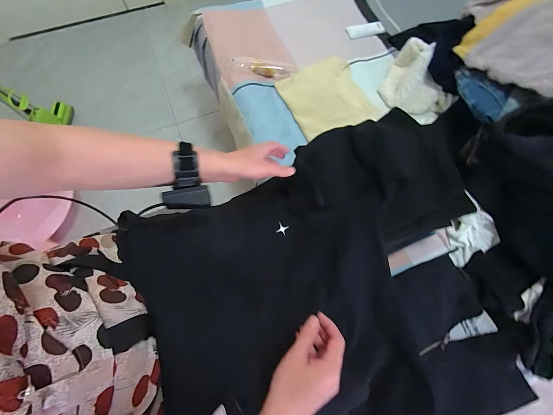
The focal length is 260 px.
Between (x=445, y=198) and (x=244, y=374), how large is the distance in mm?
497

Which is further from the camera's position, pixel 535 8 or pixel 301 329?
pixel 535 8

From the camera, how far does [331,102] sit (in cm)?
75.2

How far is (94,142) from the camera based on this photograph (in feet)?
1.067

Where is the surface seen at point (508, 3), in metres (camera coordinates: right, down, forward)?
(0.563, -0.496, 0.631)

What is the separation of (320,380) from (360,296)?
254mm

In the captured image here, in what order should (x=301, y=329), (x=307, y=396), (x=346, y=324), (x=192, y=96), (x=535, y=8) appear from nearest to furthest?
(x=307, y=396)
(x=301, y=329)
(x=346, y=324)
(x=535, y=8)
(x=192, y=96)

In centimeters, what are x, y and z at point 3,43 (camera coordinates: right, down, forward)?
(-137.7, -82.9, 130.9)

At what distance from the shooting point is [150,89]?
1.268 m

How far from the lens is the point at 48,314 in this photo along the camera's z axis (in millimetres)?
281

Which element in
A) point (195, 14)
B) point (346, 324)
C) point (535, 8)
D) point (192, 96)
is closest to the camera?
point (346, 324)

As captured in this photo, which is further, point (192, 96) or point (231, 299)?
point (192, 96)

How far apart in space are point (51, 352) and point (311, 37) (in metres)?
0.978

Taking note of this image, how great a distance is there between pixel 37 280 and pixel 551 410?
933 mm

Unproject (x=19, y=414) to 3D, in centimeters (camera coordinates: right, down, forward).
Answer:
(-17.9, 14.4, 18.0)

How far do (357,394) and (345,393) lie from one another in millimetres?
20

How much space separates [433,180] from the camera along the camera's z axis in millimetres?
493

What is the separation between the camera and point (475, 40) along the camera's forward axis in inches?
26.25

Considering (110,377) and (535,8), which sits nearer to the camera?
(110,377)

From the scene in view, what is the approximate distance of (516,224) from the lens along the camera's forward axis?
23.96 inches

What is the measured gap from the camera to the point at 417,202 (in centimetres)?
48.8

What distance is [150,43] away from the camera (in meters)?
1.377

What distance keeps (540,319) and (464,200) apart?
0.350 meters
